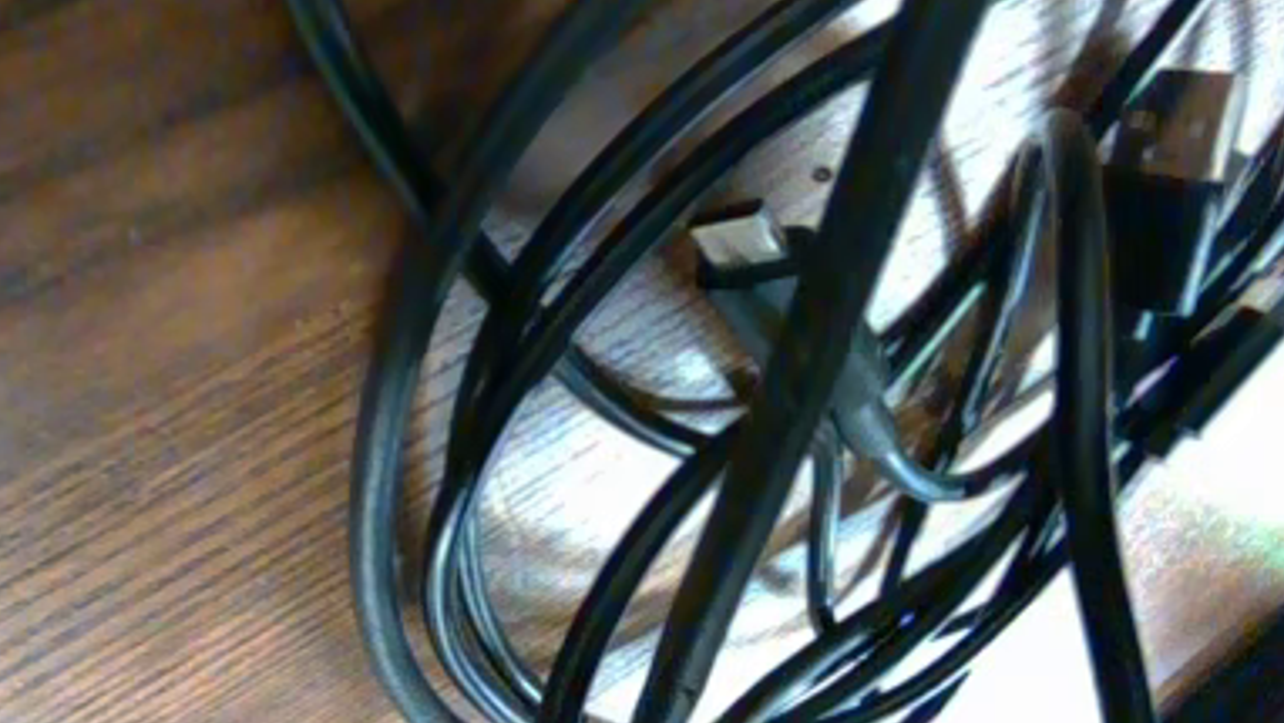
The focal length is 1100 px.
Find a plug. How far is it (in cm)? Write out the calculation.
Pixel: (1164, 173)
Edge pixels: (1137, 311), (1189, 71)
Span in the image = sqrt((1189 - 1137)^2 + (311 - 71)^2) = 246 px
Actual span ≈ 2.9 cm
Depth = focal length * actual span / span in the image = 1100 * 2.9 / 246 = 13.0 cm
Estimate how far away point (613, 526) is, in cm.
12.4
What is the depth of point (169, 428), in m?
0.08
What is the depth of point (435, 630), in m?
0.11
